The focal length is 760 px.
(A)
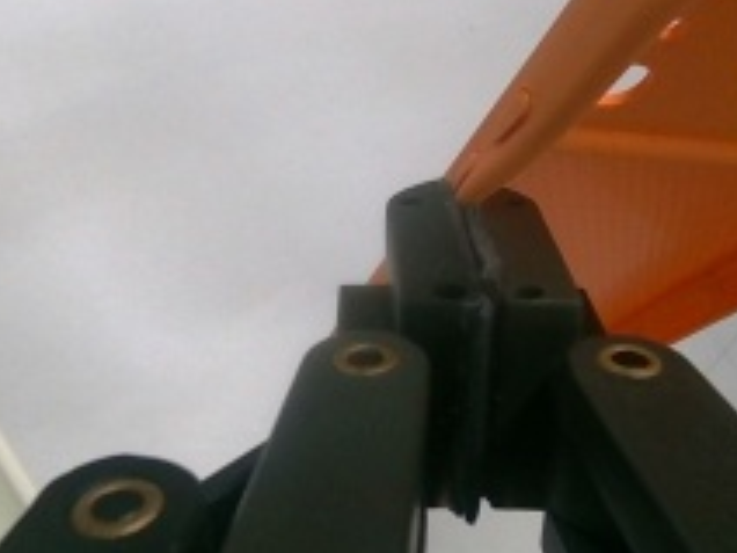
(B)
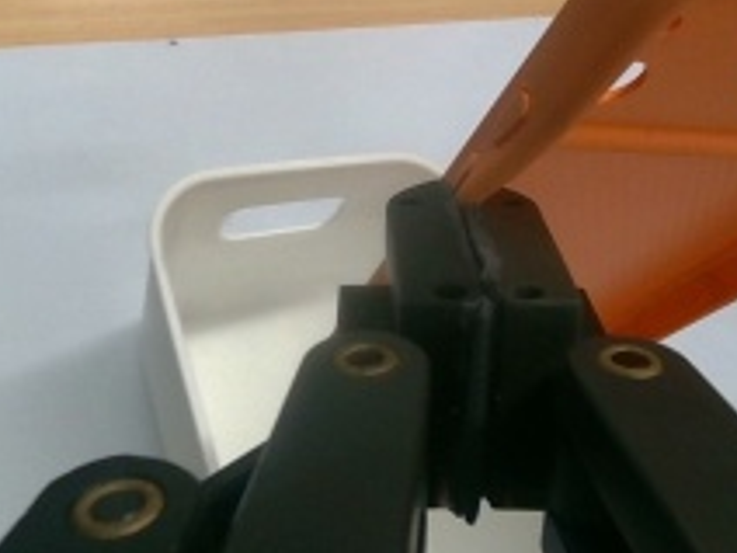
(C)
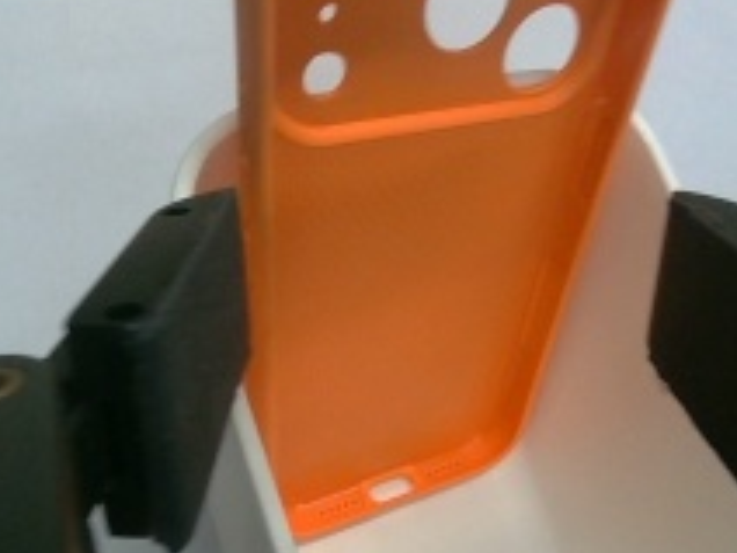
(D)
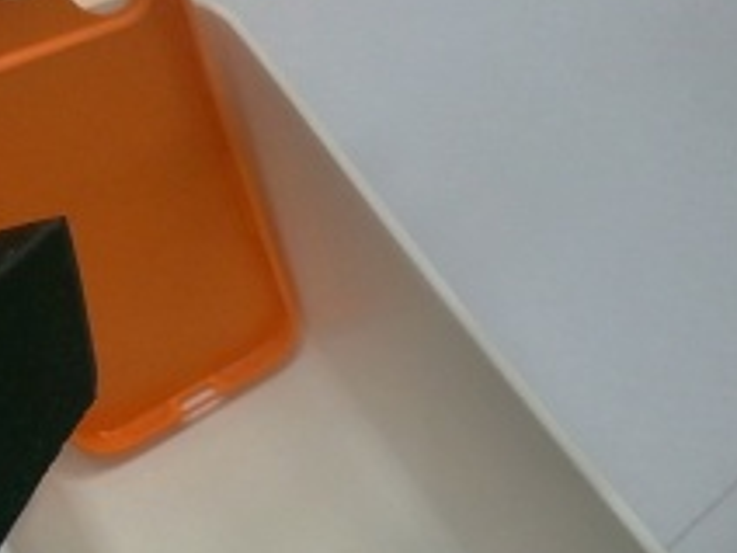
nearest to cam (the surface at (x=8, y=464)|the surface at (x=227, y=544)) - the surface at (x=8, y=464)
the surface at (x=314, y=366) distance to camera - 24.1 cm
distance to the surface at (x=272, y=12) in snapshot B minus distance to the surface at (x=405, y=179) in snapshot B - 13.2 cm
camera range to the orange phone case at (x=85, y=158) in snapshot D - 19.0 cm
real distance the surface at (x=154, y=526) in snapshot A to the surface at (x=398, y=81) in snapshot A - 31.8 cm
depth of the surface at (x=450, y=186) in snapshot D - 28.8 cm
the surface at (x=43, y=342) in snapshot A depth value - 24.1 cm
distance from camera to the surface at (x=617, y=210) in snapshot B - 15.0 cm
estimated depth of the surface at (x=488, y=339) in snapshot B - 8.9 cm
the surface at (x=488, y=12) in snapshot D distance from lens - 34.1 cm
